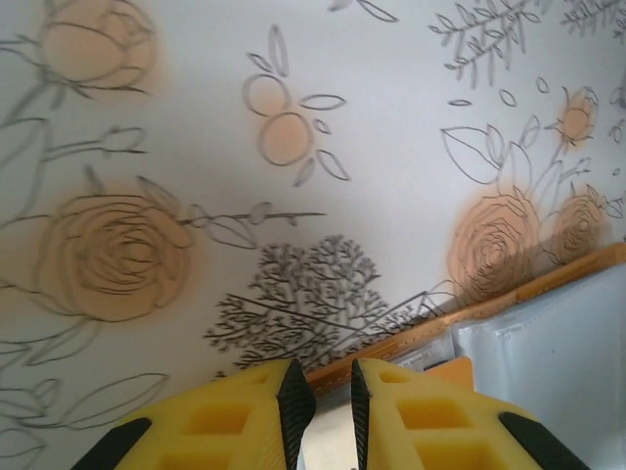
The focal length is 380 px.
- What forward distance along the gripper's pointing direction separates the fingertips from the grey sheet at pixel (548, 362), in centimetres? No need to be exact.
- The grey sheet at pixel (548, 362) lies ahead of the gripper tips, along the gripper axis, by 2 cm.
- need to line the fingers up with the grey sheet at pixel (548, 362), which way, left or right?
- To center on the grey sheet at pixel (548, 362), the arm must translate right.
